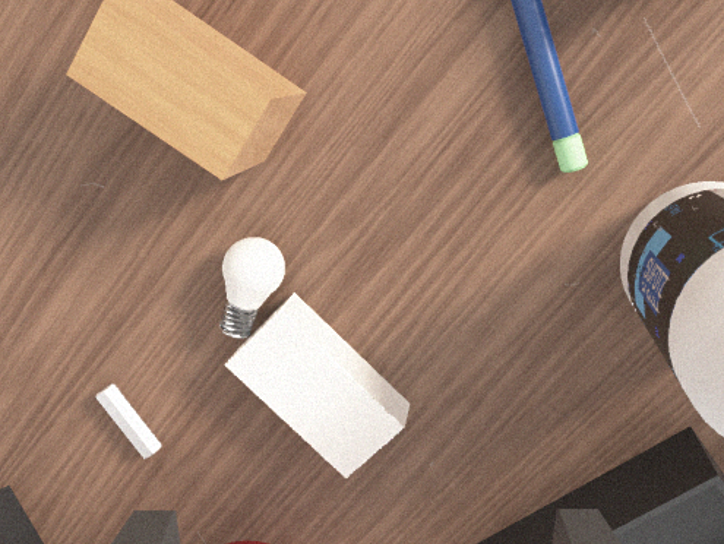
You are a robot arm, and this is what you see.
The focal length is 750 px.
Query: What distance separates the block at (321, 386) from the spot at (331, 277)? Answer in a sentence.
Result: The straight-line distance between the block at (321, 386) and the spot at (331, 277) is 1.6 inches.
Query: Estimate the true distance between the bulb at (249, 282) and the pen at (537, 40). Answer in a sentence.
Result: The actual distance between the bulb at (249, 282) and the pen at (537, 40) is close to 4.9 inches.
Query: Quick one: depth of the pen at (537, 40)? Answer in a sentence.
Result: The distance between the lens and the pen at (537, 40) is 9.2 inches.
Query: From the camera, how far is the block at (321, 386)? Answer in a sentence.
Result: The distance from the camera to the block at (321, 386) is 10.4 inches.
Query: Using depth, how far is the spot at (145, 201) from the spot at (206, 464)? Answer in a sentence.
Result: Taking depth into account, the spot at (145, 201) and the spot at (206, 464) are 4.3 inches apart.
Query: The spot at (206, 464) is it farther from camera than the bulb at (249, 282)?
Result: yes
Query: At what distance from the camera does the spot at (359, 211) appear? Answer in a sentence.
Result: The camera is separated from the spot at (359, 211) by 10.5 inches.
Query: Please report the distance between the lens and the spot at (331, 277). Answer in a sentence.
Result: The depth of the spot at (331, 277) is 10.8 inches.
